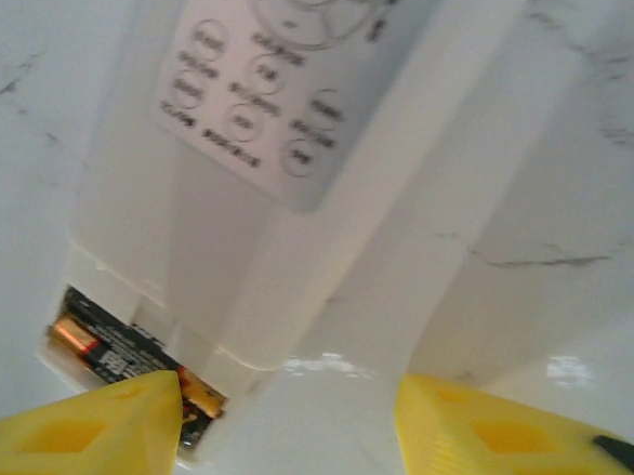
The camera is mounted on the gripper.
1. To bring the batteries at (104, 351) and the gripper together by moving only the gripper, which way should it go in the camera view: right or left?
left
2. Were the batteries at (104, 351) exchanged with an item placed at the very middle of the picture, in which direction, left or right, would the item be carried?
left
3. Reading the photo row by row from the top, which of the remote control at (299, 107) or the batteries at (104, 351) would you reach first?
the remote control
